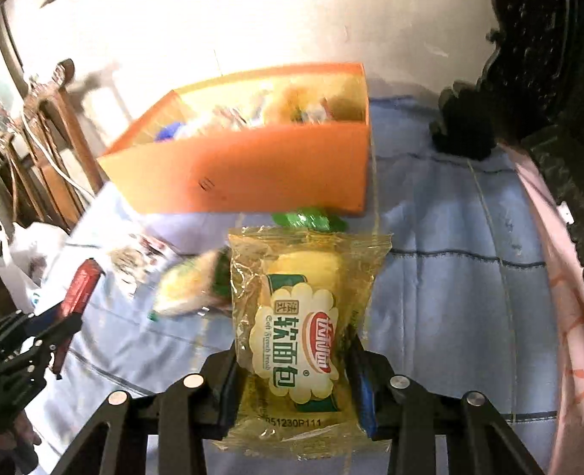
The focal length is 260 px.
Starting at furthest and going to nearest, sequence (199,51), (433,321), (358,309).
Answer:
(199,51), (433,321), (358,309)

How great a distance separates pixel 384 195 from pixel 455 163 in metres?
0.152

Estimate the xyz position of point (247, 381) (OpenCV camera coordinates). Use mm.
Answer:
(-16, 51, 83)

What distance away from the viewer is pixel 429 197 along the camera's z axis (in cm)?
30.1

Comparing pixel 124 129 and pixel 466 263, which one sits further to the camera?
pixel 124 129

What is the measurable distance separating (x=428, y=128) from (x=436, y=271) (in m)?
0.279

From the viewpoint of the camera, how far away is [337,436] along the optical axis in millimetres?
77

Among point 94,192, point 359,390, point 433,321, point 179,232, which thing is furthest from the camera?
point 94,192

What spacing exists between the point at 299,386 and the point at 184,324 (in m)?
0.207

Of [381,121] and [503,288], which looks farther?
[381,121]

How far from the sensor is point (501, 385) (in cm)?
15.5

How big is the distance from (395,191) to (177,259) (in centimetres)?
28.3

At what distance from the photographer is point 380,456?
14.7 centimetres

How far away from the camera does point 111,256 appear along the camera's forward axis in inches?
10.46

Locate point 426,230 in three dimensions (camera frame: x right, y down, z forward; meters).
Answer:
(0.151, -0.010, 0.271)

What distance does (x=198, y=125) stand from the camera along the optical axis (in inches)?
13.11

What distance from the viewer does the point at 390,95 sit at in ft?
1.324

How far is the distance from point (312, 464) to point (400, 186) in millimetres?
321

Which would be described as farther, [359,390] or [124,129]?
[124,129]

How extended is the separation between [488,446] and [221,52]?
0.574 meters

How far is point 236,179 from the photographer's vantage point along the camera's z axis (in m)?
0.289

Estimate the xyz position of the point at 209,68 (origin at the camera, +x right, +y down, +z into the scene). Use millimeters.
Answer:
(-162, -340, 429)

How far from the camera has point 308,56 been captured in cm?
38.3
